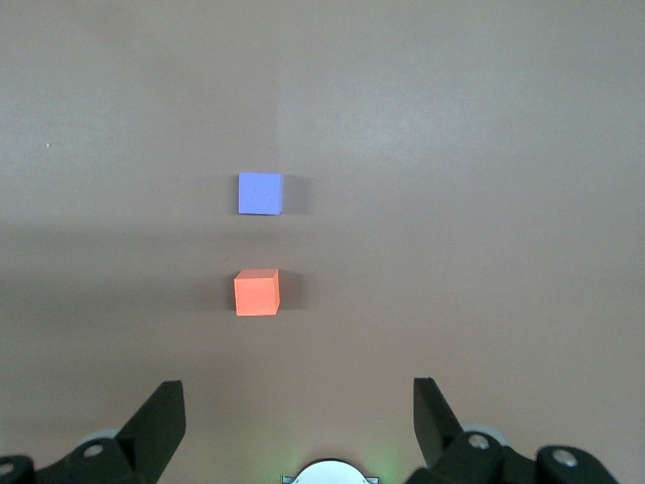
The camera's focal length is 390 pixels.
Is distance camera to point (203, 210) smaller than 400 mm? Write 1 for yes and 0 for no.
0
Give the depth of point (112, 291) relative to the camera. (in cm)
About 67.3 cm.
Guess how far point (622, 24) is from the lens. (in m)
About 0.589 m.
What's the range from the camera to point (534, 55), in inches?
About 23.5 in.
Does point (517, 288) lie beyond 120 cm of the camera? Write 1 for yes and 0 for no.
0
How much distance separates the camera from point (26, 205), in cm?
About 64.3 cm.
